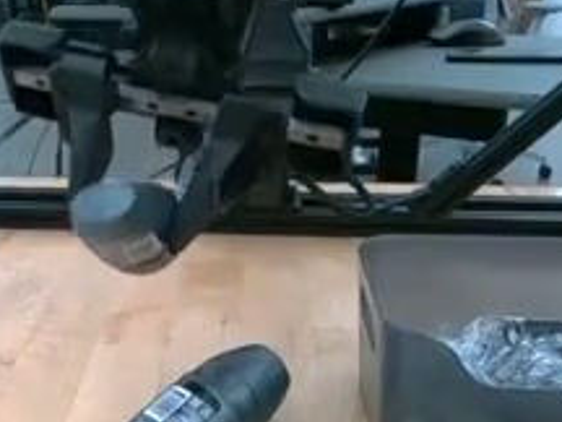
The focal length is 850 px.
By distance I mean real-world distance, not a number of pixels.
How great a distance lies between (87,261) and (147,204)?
0.340 m

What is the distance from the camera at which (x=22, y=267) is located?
671 millimetres

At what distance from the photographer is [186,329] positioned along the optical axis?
1.870 feet

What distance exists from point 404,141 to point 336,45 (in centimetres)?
22.0

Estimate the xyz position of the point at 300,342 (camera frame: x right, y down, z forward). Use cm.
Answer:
(1.1, 8.7, 56.0)

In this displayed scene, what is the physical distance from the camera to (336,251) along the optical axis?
732 mm

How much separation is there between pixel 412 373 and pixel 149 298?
0.271m

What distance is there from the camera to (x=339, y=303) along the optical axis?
2.056 ft

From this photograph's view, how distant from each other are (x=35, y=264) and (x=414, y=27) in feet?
3.182

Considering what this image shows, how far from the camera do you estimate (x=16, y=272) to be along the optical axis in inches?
25.91

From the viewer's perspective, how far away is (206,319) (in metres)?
0.586

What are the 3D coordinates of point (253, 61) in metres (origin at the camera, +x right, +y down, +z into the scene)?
(-0.015, -0.069, 0.414)

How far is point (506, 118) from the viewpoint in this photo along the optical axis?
1.084 meters

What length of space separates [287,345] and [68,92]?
234 mm

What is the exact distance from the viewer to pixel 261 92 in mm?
404

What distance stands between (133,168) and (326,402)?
0.582 ft

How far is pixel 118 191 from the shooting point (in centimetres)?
36.0

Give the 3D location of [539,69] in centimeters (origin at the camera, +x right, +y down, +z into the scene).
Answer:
(32.6, -17.9, 122.0)
